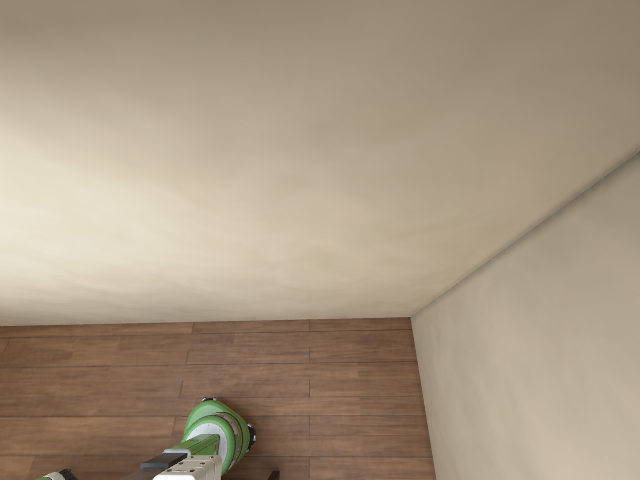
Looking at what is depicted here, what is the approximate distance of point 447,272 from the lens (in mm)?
1410

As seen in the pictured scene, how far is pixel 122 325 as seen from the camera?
2.747m

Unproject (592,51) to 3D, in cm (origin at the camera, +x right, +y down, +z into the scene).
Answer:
(44.5, -30.8, 42.9)

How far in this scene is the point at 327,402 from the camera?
7.656 ft

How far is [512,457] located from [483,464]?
0.328 meters

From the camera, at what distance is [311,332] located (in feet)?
8.541

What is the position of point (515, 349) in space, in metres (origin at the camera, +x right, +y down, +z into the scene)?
(0.813, 0.455, 1.094)

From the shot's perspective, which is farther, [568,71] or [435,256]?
[435,256]

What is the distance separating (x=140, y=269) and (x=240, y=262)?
52.7 centimetres

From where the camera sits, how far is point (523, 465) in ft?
3.515

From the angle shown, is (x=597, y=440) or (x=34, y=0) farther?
(x=597, y=440)

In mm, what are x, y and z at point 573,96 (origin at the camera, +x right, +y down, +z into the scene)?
(482, -273, 500)

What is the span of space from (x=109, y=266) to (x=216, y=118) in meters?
1.158

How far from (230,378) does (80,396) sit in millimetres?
1425

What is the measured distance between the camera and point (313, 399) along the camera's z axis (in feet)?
7.710

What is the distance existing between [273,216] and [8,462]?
3530mm

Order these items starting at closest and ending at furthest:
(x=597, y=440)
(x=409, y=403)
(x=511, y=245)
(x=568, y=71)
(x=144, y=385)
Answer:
(x=568, y=71)
(x=597, y=440)
(x=511, y=245)
(x=409, y=403)
(x=144, y=385)

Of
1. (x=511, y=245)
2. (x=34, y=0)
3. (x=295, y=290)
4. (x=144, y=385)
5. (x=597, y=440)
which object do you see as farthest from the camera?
(x=144, y=385)

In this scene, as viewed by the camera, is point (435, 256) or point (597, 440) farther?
point (435, 256)

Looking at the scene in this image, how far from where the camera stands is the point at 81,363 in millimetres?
2604

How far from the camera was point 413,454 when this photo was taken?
2.138 m

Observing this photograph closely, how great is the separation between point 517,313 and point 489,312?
20.1 centimetres

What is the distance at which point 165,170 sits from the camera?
26.41 inches
